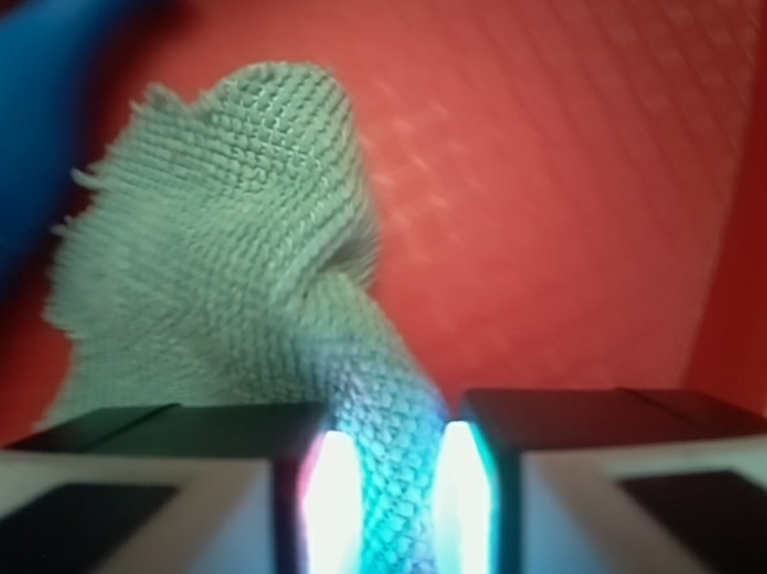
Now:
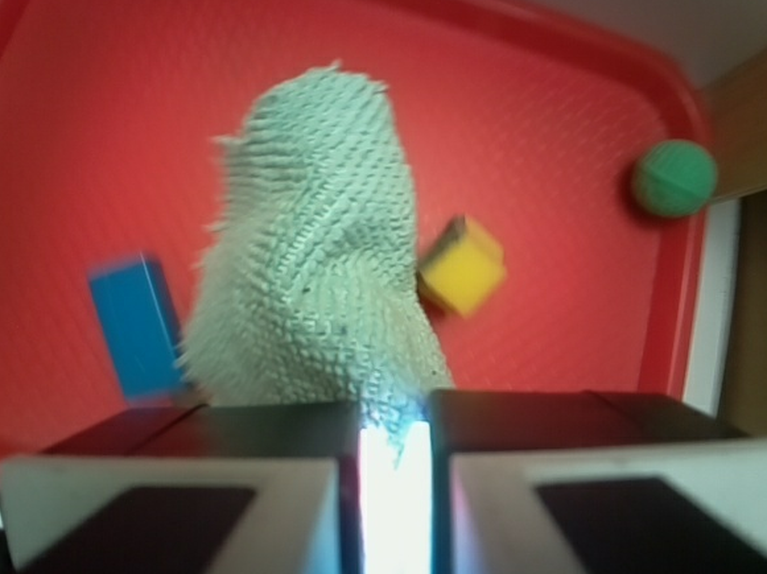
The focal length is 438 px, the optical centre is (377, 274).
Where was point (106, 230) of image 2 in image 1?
out of view
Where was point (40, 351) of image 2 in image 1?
out of view
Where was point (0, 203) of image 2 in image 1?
out of view
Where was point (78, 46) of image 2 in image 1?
out of view
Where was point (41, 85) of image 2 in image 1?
out of view
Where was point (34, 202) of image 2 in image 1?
out of view
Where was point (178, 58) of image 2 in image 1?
out of view
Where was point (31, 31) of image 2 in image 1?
out of view
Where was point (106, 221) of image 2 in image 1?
out of view
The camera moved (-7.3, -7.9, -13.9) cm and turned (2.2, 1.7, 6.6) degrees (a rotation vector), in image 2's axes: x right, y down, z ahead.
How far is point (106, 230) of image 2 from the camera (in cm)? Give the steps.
Match in image 1: out of view, so can't triangulate
Estimated depth ≈ 22.8 cm
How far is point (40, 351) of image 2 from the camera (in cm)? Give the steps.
Match in image 1: out of view, so can't triangulate
Estimated depth ≈ 21.7 cm
